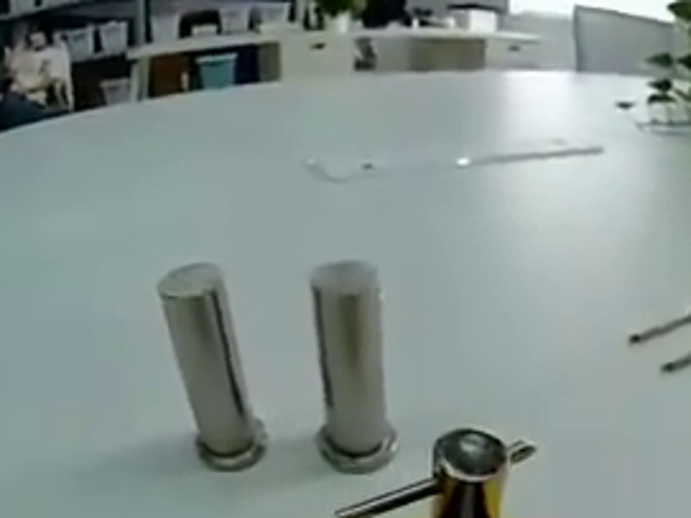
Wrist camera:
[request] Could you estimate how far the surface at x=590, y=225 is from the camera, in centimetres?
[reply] The z-distance from the camera to the surface at x=590, y=225 is 33.3cm.
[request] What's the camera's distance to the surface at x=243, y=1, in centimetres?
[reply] From the lens, the surface at x=243, y=1 is about 443.4cm away.
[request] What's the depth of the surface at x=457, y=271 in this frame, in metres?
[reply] The surface at x=457, y=271 sits 0.280m from the camera.
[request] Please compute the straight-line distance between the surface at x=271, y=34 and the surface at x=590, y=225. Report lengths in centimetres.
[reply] The segment joining the surface at x=271, y=34 and the surface at x=590, y=225 has a length of 291.5cm.
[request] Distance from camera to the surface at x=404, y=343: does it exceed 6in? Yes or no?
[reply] Yes.
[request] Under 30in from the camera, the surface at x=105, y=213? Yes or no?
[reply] Yes.
